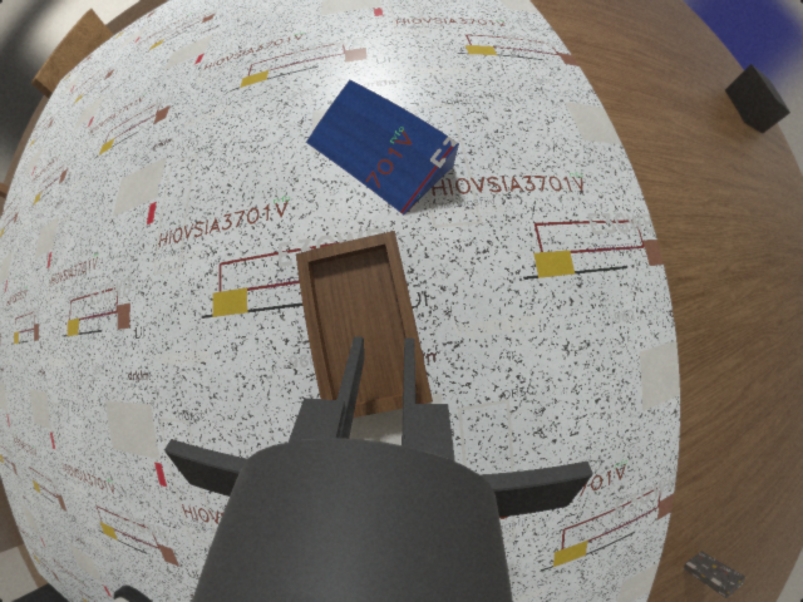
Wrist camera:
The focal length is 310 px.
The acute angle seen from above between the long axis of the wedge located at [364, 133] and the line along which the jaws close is 40 degrees.
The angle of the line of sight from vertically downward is 9 degrees.
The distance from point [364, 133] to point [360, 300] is 114mm.
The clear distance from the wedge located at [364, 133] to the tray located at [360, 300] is 17mm.
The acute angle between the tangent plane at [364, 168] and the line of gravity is 63 degrees.
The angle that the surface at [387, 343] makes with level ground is 0 degrees.
